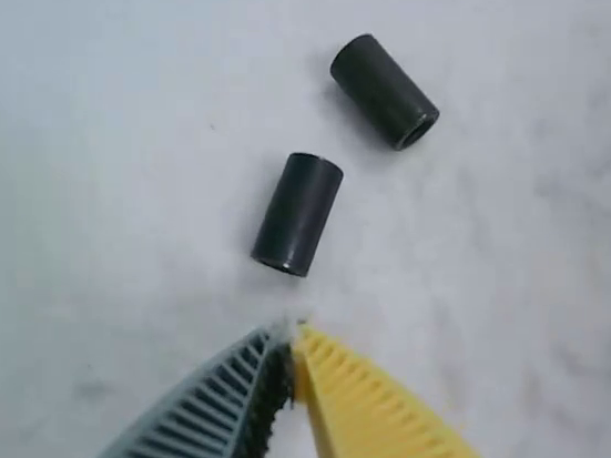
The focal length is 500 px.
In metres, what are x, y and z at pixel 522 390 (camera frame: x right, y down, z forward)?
(0.063, 0.047, 0.144)

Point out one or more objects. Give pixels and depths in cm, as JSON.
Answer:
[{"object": "black sleeve", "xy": [297, 213], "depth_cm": 14.4}]

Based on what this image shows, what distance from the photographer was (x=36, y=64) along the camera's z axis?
0.179 metres

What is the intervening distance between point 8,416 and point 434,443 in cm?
13.0

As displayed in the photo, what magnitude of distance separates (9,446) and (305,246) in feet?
0.348

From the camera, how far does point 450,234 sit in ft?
0.509

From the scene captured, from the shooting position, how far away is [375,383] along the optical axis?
0.345ft

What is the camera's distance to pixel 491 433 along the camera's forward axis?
0.142 meters

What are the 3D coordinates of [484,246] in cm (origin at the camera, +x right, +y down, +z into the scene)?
(5.5, 0.5, 15.4)

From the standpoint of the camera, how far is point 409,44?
17.3cm

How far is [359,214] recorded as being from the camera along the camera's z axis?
0.158 m

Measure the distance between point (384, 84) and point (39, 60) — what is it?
0.398ft

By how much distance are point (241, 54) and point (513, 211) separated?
105 mm

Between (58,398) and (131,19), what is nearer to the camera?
(58,398)

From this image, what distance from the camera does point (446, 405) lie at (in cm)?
14.4

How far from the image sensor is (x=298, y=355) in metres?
0.118
